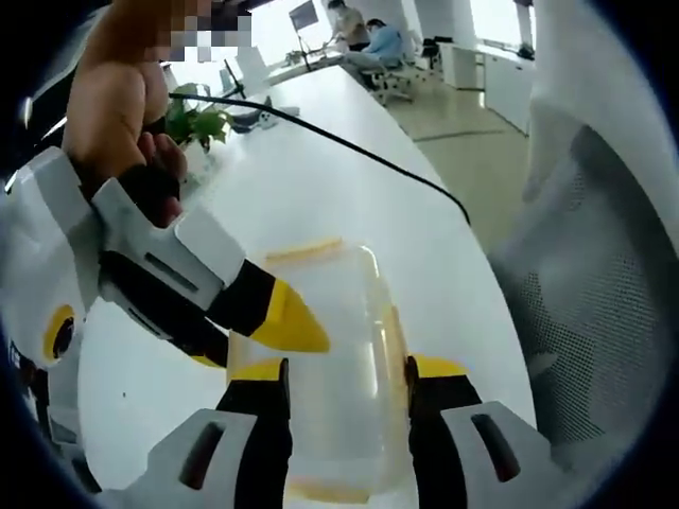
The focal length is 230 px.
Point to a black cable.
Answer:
(350, 146)

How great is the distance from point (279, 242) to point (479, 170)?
1.656 metres

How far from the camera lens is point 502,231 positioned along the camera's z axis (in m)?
1.079

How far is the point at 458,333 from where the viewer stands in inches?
6.79

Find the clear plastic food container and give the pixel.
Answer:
[324, 376]

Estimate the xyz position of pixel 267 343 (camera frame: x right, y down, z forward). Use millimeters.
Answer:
(-36, 41, 96)

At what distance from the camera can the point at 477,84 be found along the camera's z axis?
6.824ft

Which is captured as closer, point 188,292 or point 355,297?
point 188,292

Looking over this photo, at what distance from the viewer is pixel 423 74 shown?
296.6cm

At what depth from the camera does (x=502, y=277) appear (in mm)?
199

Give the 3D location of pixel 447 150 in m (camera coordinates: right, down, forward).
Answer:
(0.838, -0.866, 1.568)

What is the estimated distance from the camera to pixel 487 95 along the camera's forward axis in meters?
1.768

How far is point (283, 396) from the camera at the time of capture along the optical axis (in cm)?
7.5

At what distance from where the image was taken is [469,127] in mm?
1704

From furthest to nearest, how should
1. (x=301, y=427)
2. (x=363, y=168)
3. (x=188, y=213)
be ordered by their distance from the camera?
1. (x=363, y=168)
2. (x=301, y=427)
3. (x=188, y=213)

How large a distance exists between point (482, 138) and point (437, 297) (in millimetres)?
2135

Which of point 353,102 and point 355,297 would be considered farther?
point 353,102

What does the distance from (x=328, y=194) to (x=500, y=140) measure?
214.4 cm

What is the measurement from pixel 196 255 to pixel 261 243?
241 millimetres

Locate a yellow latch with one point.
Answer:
(302, 251)

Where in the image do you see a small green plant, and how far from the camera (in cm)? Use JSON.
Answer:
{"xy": [196, 125], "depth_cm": 41.4}
